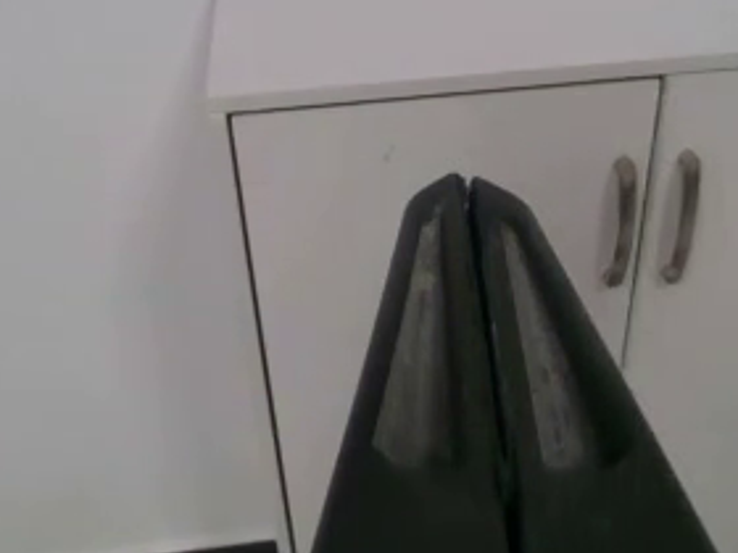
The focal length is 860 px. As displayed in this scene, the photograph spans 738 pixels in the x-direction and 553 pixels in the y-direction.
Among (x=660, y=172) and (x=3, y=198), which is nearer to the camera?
(x=660, y=172)

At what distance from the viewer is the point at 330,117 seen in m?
0.477

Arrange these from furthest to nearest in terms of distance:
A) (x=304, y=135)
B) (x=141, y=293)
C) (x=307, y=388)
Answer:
(x=141, y=293) → (x=307, y=388) → (x=304, y=135)

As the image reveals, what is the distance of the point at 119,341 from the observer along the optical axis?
2.828ft

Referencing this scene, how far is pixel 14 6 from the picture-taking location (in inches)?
26.17

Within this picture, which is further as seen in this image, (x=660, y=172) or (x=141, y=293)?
(x=141, y=293)

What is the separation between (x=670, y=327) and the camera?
0.611 meters

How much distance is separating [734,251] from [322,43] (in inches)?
12.09

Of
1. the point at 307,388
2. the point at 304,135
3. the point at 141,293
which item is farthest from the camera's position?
the point at 141,293

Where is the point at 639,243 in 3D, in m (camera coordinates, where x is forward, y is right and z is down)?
(0.557, 0.177, -0.022)

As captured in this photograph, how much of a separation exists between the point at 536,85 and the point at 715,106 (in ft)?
0.376

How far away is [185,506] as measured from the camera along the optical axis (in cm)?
101.8

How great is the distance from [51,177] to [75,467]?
0.364 meters

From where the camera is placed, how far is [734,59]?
0.480 metres

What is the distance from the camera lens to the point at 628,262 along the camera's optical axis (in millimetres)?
542

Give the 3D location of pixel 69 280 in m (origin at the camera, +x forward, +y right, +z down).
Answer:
(0.814, -0.278, 0.003)

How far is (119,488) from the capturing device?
3.242 feet

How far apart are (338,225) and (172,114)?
0.275 meters

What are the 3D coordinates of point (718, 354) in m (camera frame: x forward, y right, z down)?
(0.633, 0.260, 0.058)

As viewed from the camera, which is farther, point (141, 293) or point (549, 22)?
point (141, 293)

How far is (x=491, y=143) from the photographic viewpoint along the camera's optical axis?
1.635 feet

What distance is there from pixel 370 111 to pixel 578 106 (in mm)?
121

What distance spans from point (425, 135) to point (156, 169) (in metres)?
0.346
